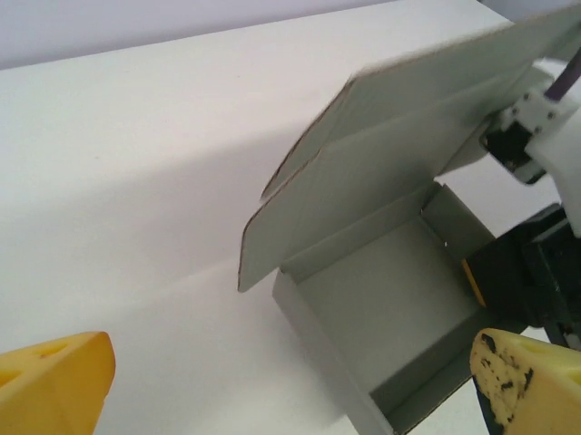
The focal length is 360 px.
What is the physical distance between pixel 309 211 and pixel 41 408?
13.0cm

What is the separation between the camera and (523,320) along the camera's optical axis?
0.22 m

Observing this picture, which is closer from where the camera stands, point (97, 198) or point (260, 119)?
point (97, 198)

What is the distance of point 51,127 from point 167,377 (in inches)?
11.12

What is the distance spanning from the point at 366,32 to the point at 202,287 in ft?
1.57

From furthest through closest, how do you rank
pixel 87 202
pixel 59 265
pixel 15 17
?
pixel 15 17, pixel 87 202, pixel 59 265

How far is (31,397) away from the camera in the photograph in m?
0.06

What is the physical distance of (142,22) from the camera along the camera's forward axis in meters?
0.45

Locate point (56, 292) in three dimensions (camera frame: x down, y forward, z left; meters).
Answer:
(0.055, 0.260, 0.170)

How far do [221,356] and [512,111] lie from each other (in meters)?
0.24

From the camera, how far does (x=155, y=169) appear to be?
1.116 ft

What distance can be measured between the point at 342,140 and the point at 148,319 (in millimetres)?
200

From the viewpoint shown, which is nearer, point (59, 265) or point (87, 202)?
point (59, 265)

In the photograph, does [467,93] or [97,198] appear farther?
[97,198]

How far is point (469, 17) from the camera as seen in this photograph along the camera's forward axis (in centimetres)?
62.6

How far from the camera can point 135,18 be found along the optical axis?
1.437ft

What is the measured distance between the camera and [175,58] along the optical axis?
1.481 ft

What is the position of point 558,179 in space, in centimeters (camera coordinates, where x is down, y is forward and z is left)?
(-2.0, 18.3, -14.1)

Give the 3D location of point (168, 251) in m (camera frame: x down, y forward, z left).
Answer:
(0.028, 0.290, 0.097)

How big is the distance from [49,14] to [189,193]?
0.27 m

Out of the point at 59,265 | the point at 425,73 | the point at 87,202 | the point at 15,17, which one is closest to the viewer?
the point at 425,73

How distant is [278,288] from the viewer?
0.24m

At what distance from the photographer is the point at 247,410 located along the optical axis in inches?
9.01
